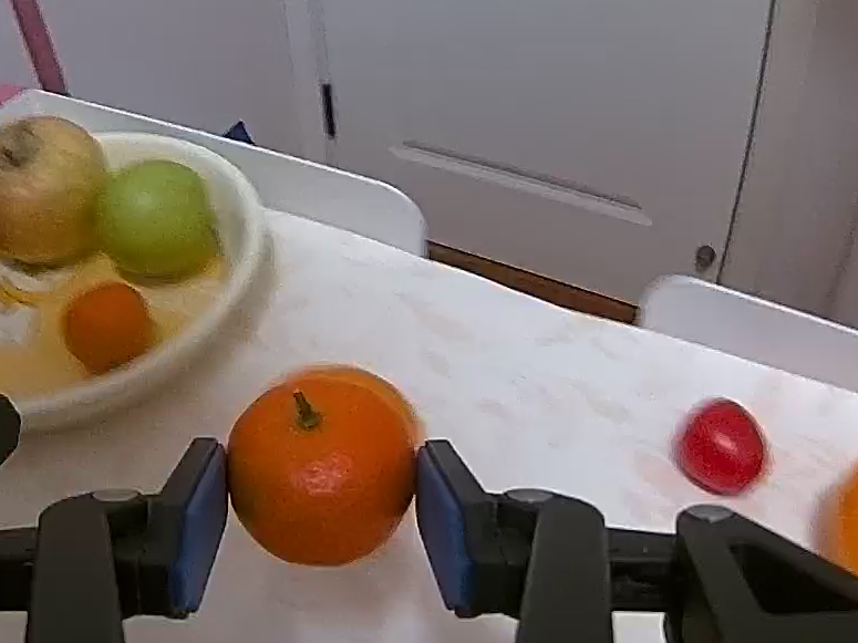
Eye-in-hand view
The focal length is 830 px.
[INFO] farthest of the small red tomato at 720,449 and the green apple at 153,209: green apple
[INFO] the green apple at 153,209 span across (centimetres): 5.3
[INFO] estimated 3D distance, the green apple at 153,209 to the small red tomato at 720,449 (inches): 9.6
